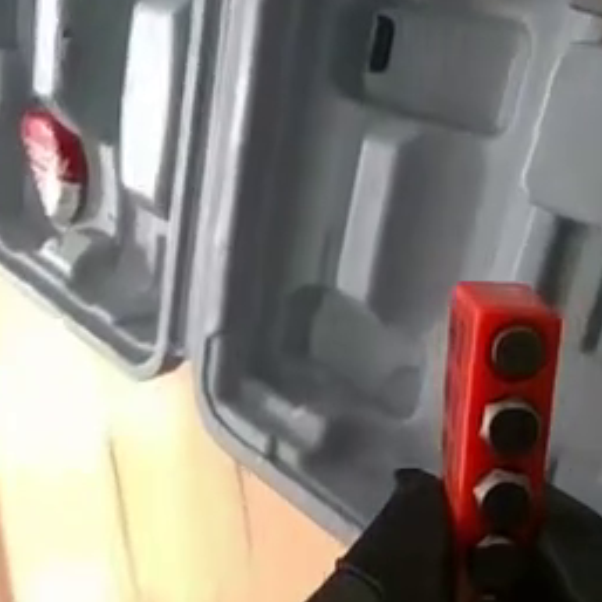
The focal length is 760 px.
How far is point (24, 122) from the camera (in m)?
0.21
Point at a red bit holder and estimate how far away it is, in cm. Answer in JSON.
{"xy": [507, 326], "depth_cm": 7.9}
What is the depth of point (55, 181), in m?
0.21
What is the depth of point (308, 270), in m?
0.15
